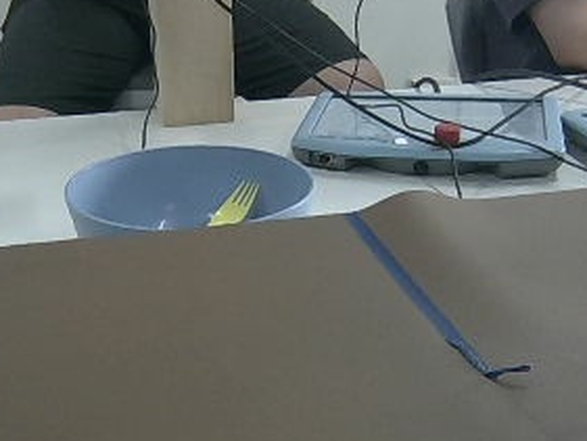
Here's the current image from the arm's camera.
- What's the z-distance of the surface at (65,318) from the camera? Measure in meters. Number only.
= 0.545
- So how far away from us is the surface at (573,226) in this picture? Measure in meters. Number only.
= 0.672
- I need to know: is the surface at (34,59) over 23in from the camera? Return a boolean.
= true
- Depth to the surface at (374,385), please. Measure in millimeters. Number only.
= 480
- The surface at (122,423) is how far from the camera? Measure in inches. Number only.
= 17.7
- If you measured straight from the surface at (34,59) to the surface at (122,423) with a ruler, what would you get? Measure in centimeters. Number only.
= 108.4
